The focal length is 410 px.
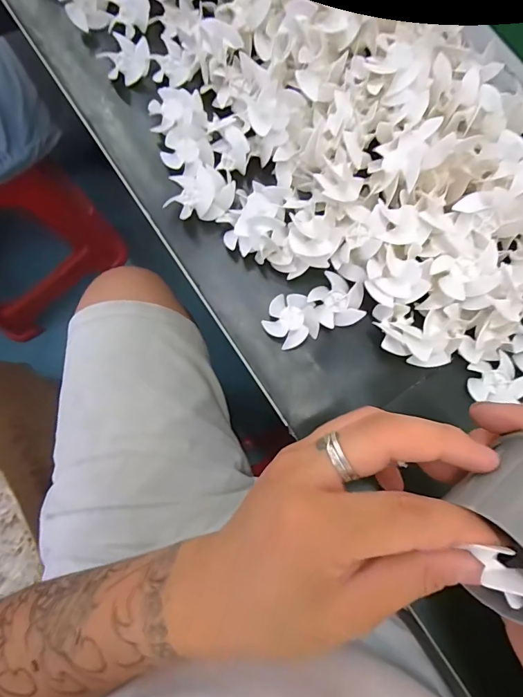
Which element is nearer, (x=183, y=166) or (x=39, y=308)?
(x=183, y=166)

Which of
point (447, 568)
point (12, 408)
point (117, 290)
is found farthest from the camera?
point (12, 408)

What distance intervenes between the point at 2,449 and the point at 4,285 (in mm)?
454

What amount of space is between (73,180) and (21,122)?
30.8 centimetres

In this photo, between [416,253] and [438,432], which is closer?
[438,432]

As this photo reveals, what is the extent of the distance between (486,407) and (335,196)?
0.565ft

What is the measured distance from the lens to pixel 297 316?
1.009 feet

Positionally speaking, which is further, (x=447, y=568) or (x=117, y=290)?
(x=117, y=290)

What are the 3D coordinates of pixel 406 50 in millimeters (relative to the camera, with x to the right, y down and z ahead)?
(98, -201, 276)

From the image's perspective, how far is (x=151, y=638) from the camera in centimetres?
19.6

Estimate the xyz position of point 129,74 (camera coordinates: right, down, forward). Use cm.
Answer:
(-11.2, -23.4, 34.8)

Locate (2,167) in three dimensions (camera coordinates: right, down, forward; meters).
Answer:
(-0.399, -0.278, 0.629)

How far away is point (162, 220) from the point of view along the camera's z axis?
33.5cm

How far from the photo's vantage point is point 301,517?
6.12 inches

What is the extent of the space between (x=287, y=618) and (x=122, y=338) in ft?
1.067

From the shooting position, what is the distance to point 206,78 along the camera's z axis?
33.1cm

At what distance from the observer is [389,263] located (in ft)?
0.914

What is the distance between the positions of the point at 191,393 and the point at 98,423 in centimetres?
9.9

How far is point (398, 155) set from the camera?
0.901ft

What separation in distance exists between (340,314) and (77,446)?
303 millimetres

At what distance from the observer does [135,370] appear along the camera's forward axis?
0.422 metres

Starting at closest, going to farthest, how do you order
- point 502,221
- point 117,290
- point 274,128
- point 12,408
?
point 502,221 < point 274,128 < point 117,290 < point 12,408

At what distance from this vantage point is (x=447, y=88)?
29.6cm
